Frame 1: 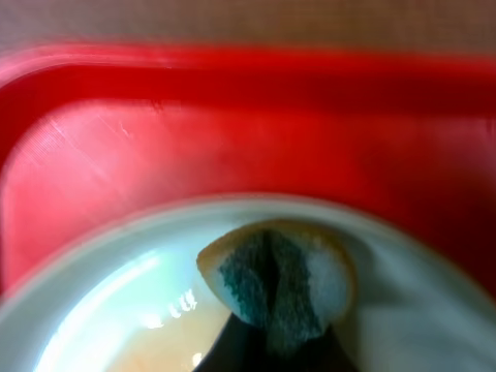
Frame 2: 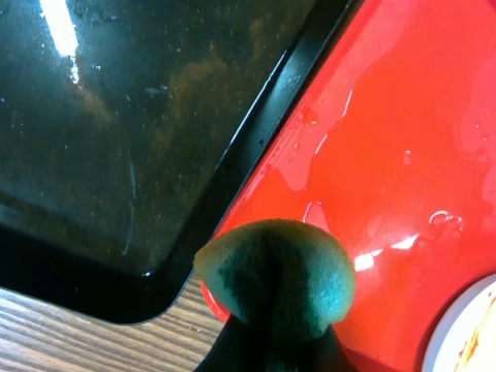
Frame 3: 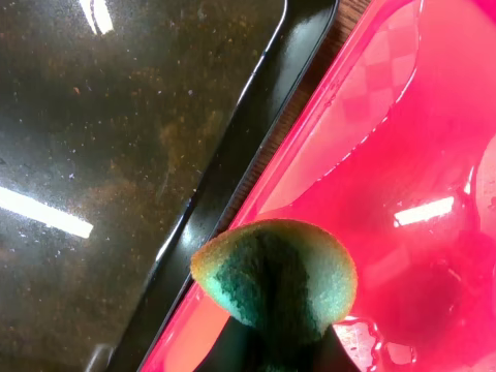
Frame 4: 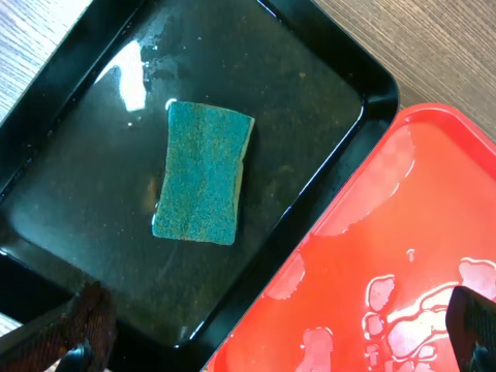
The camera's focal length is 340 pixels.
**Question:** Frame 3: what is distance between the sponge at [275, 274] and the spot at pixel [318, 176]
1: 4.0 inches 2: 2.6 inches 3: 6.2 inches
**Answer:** 1

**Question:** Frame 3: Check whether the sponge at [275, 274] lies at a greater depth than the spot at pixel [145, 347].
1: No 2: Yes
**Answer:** 1

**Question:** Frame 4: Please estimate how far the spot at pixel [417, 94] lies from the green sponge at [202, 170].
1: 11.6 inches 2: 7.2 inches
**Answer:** 2

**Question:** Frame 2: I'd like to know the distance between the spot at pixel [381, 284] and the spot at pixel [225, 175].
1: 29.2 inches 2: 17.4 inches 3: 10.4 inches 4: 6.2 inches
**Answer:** 4

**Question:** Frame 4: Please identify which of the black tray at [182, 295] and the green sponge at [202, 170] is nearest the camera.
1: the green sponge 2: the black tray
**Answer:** 1

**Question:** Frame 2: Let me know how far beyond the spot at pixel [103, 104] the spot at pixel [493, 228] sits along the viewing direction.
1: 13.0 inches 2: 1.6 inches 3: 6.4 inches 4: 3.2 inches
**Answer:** 4

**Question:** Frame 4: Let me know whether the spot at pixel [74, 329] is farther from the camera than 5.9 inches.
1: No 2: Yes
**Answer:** 1

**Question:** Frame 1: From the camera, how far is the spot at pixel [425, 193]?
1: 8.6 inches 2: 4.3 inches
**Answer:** 2

